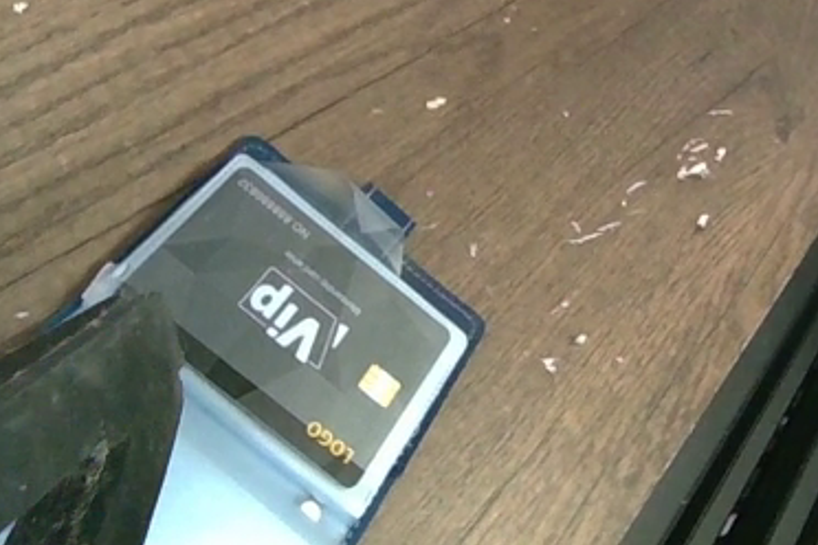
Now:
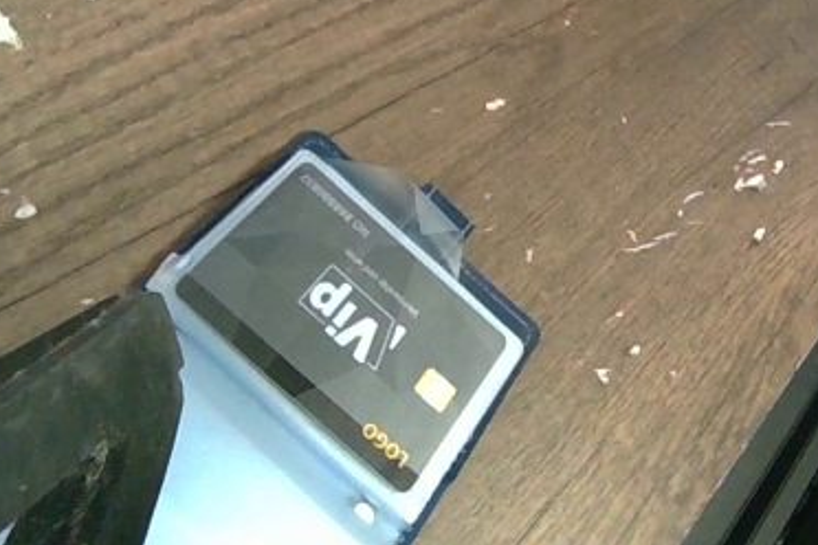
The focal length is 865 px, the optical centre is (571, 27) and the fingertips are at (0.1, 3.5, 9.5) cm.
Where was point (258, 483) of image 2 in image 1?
[203, 485]
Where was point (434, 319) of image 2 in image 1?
[376, 317]
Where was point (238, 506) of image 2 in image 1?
[185, 508]
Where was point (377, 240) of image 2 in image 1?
[317, 241]
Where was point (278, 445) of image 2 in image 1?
[220, 447]
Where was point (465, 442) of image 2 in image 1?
[410, 436]
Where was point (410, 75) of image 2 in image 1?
[349, 77]
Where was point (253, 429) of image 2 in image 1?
[195, 432]
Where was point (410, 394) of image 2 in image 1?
[354, 391]
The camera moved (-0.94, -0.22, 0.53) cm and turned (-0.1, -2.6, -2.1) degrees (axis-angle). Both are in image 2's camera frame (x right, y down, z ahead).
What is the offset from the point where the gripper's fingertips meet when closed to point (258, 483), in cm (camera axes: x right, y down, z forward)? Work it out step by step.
In image 1: (203, 485)
Lens distortion: too large to triangulate
Depth ≈ 21.9 cm
Right of the camera ≈ -8.0 cm
Down from the camera ≈ 11.7 cm
Offset = (right, down, depth) - fingertips = (-8.0, 11.7, 21.9) - (0.1, 3.5, 9.5) = (-8.1, 8.2, 12.4) cm
Between the fingers? no
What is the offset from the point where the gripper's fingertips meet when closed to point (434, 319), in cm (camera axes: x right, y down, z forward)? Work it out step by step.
In image 1: (376, 317)
Lens distortion: small
Without the rotation = (376, 317) rotated by (0.1, 2.6, 2.1) degrees = (407, 306)
Shift in x = 407 - 434 = -27 px
Pixels from centre = 407 - 571 = -164 px
Depth = (focal length * move right - pixels from centre * move ahead) / shift = (865 * (-0.94) - (-164) * 0.53) / (-27) = (-813.1 - (-86.92)) / (-27) = -726.18 / (-27) = 26.9 cm
Right of the camera = (x - centre x) * depth / focal length = (434 - 571) * 26.9 / 865 = -4.3 cm
Down from the camera = (y - centre y) * depth / focal length = (319 - 27) * 26.9 / 865 = 9.1 cm
Offset = (right, down, depth) - fingertips = (-4.3, 9.1, 26.9) - (0.1, 3.5, 9.5) = (-4.4, 5.6, 17.4) cm
Between the fingers? no
